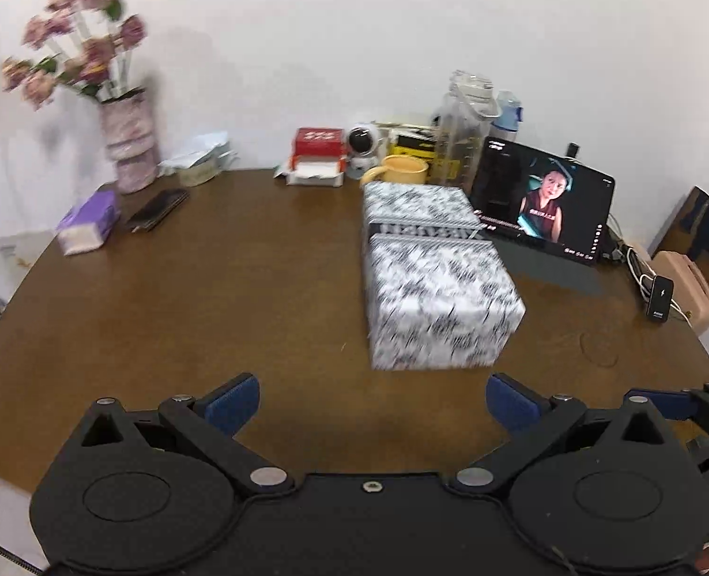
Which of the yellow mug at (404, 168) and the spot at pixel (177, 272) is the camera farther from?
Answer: the yellow mug at (404, 168)
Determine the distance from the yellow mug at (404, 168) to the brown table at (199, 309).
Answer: 500 millimeters
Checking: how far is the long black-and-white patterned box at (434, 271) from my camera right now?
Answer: 376 millimeters
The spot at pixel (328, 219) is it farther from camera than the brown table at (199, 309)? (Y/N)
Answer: Y
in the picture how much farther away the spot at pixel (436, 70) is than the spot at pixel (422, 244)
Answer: 259 millimeters
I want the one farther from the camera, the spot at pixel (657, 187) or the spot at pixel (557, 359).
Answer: the spot at pixel (657, 187)
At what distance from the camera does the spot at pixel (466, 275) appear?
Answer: 377 millimeters
